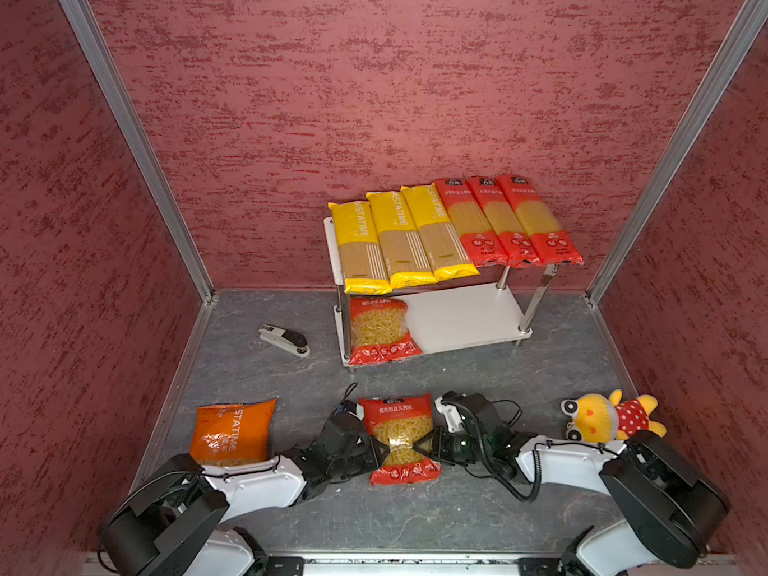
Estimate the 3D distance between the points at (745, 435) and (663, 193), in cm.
57.2
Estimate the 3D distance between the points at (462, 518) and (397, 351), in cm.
38.3
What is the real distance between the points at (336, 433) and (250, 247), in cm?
68.1
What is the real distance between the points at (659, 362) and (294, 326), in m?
0.94
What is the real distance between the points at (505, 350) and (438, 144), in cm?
55.4
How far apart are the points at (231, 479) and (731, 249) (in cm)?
97.2
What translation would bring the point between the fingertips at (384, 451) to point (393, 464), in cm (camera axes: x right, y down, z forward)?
1.8, 1.6, -3.3
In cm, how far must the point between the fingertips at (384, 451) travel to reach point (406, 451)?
4.7
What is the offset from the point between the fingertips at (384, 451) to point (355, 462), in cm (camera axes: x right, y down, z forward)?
-5.6, -1.6, -12.0
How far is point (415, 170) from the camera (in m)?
0.95
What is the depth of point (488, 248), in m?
0.78
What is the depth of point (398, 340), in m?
0.98
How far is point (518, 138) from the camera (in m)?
0.90
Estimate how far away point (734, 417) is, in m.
0.78
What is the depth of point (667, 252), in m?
0.96
